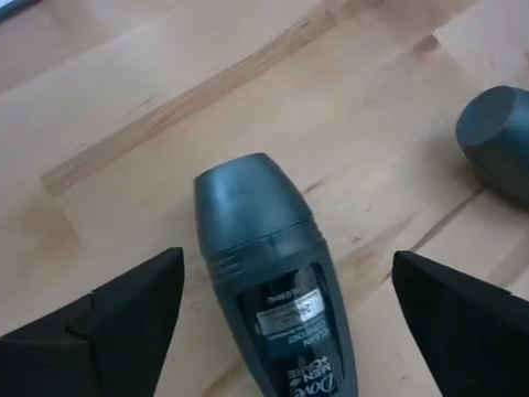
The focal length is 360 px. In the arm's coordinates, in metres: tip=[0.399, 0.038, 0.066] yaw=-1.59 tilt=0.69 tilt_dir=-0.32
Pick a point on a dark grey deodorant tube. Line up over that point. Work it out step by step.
Dark grey deodorant tube: at (260, 238)
Where the gripper would land: (282, 267)
Gap right in the image ~ -0.008 m
Gap up in the image ~ 0.010 m
Image right, in the arm's axes = (cos(yaw), sin(yaw)) = (cos(-1.59), sin(-1.59)) = (-0.019, -1.000)
Image up, in the arm's axes = (-sin(yaw), cos(yaw)) = (1.000, -0.019)
Move = gap right * image right + gap up * image up = -0.008 * (-0.019, -1.000) + 0.010 * (1.000, -0.019) = (0.010, 0.008) m
New position = tip + move = (0.399, 0.038) + (0.010, 0.008) = (0.409, 0.046) m
Distance to move = sqrt(0.010**2 + 0.008**2) = 0.013 m
Lined up before the move (within 0.02 m)? 0.013 < 0.02, so yes
